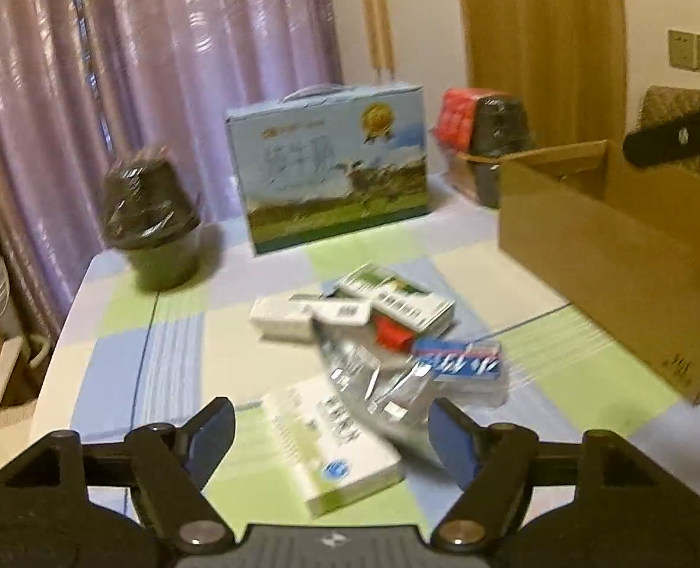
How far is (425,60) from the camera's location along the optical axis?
2.930 ft

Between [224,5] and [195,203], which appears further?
[224,5]

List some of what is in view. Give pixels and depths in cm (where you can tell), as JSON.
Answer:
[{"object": "crumpled foil pouch", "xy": [371, 372], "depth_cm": 32.0}, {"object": "open cardboard box", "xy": [639, 254], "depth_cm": 33.2}, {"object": "green-and-white medicine box", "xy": [336, 446], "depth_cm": 30.4}, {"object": "blue-labelled clear case", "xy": [466, 363]}]

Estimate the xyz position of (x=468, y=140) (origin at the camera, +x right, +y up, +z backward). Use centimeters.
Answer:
(17.9, 21.7, -63.0)

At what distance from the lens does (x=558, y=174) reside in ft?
1.75

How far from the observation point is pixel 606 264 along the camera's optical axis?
378 mm

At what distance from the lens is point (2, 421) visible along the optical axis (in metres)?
0.72

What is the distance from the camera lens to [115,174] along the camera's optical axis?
0.48 meters

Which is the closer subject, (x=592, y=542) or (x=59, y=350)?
(x=592, y=542)

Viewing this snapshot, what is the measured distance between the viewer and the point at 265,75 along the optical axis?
134.4 cm

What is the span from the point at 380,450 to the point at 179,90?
1.39m

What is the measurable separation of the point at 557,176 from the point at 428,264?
0.706 ft

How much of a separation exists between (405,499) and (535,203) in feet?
1.13

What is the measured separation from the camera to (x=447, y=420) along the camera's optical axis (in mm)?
127

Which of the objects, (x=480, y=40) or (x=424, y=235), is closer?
(x=424, y=235)

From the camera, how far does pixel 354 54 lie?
1243 mm

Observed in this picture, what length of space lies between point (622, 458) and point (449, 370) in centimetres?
27.8

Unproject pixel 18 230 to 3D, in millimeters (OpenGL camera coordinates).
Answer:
(-1146, 199, -1217)
